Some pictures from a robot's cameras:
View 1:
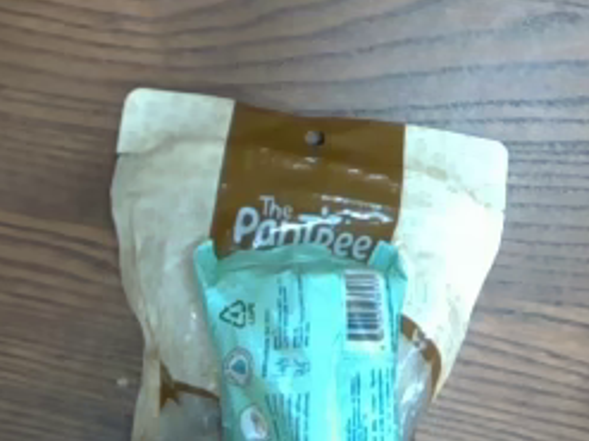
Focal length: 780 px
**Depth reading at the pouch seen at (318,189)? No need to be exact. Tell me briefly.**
Close to 293 millimeters.

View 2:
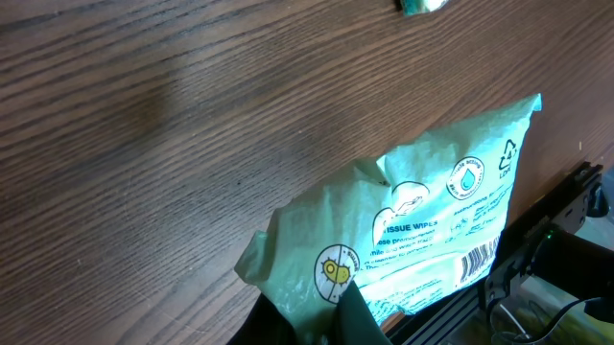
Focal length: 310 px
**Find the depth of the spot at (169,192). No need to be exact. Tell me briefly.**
That's 176 millimeters.

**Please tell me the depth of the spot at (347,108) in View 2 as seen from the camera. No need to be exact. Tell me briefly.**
That's 213 millimeters.

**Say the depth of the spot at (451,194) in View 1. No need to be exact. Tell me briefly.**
Depth: 302 millimeters.

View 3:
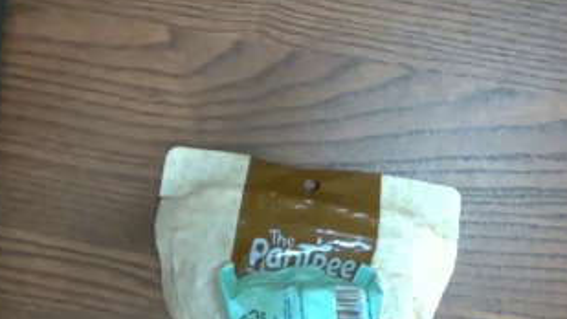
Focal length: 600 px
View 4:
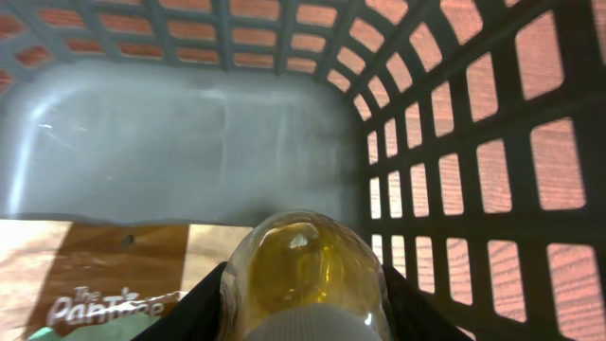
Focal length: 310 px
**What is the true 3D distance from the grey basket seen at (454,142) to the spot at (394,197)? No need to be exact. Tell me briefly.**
Straight line: 54 millimeters.

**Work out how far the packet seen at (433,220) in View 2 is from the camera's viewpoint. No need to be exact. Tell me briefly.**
It's roughly 95 millimeters from the lens.

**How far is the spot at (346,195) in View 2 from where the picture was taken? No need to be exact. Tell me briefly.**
81 millimeters from the camera.

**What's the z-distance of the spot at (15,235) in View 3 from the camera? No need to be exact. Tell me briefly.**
About 320 millimeters from the camera.

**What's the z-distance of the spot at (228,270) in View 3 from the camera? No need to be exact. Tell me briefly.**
I'd say 278 millimeters.

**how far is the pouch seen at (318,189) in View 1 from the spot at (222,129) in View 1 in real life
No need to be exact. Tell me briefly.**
Looks like 44 millimeters.

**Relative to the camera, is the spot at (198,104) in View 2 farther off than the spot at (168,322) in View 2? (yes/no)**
no

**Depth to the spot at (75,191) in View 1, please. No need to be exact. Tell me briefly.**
317 millimeters from the camera.

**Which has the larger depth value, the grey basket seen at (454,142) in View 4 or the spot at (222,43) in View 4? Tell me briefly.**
The spot at (222,43) in View 4, it's more distant.

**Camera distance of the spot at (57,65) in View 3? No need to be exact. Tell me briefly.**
I'd say 325 millimeters.

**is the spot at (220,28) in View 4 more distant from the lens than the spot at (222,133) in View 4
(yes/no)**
no

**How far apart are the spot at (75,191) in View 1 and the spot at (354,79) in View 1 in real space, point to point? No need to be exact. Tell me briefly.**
It comes to 123 millimeters.

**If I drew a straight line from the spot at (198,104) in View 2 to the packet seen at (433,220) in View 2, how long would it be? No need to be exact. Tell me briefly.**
That's roughly 132 millimeters.

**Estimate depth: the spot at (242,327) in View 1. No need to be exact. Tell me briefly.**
About 261 millimeters from the camera.

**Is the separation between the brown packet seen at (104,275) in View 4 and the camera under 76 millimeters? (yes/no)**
no

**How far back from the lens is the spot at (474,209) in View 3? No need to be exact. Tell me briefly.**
Around 311 millimeters.

